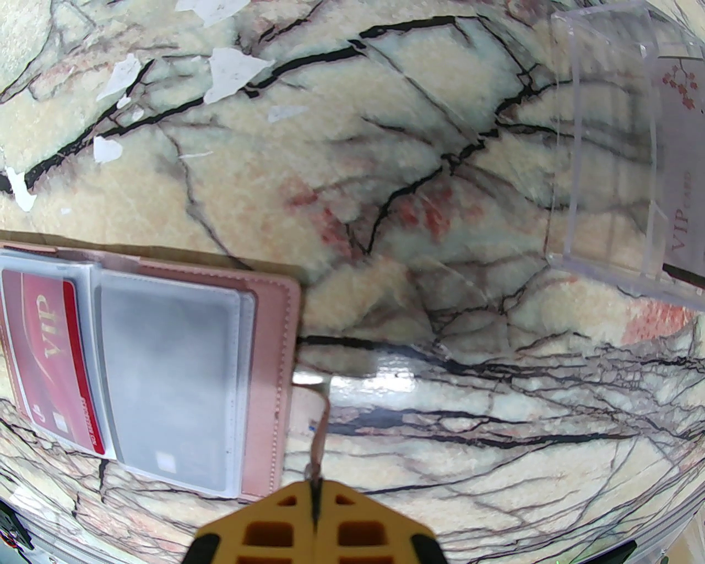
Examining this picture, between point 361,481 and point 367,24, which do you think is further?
point 361,481

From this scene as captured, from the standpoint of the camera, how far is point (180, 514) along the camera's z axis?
0.158 meters

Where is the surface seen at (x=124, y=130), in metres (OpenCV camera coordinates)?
(-0.072, -0.057, 0.114)

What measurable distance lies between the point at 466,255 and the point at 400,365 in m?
0.045

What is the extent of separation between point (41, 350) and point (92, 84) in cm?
11.5

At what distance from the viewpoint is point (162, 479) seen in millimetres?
138

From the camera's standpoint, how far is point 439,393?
0.130 m

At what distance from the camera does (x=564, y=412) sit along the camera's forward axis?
0.424 ft

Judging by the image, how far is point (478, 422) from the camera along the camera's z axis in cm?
13.2

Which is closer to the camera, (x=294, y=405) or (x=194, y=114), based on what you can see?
(x=194, y=114)

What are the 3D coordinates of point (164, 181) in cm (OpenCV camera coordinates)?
(-5.3, -3.6, 11.8)

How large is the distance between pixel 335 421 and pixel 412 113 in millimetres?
114

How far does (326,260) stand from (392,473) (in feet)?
0.312

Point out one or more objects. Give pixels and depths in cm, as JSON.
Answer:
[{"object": "card holder", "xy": [270, 384], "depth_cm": 12.6}]

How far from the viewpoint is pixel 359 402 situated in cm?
13.2

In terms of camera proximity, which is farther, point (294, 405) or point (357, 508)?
point (294, 405)

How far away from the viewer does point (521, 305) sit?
0.120m

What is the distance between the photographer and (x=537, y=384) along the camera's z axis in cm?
12.7
